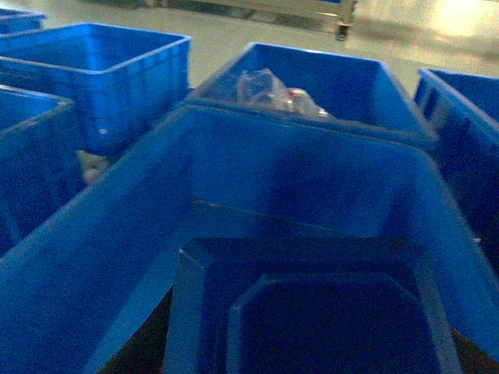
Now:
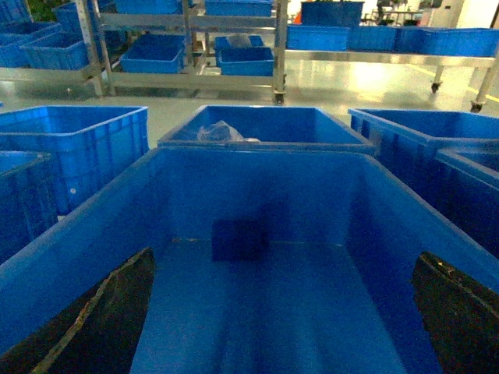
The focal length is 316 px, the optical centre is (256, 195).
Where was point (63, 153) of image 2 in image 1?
[94, 92]
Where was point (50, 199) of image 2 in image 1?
[74, 147]
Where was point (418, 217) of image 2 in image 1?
[464, 265]
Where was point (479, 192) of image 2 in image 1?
out of view
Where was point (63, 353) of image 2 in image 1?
on the gripper
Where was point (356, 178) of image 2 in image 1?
[404, 175]
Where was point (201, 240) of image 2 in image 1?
[223, 207]
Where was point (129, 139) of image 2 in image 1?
[167, 75]
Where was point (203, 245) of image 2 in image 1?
[223, 214]
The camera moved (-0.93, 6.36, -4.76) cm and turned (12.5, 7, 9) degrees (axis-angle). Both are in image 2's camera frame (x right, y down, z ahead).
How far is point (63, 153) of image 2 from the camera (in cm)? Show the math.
Match in image 1: (94, 92)
Lens distortion: small
Corrected for the turn = (94, 92) rotated by (-12.5, -7, -9) degrees = (40, 189)
Disparity in y = 189 - 153 = 36 px
Pixels from centre = 189 - 195 = -6 px
Depth = (focal length * move down - pixels from centre * move ahead) / disparity = (316 * 6.36 - (-6) * (-4.76)) / 36 = (2009.76 - 28.56) / 36 = 1981.2 / 36 = 55.0 cm
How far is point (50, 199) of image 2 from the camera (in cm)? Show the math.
Match in image 1: (74, 147)
Lens distortion: small
Corrected for the turn = (74, 147) rotated by (-12.5, -7, -9) degrees = (18, 250)
Disparity in y = 250 - 199 = 51 px
Pixels from centre = 250 - 195 = 55 px
Depth = (focal length * move down - pixels from centre * move ahead) / disparity = (316 * 6.36 - 55 * (-4.76)) / 51 = (2009.76 - (-261.8)) / 51 = 2271.56 / 51 = 44.5 cm
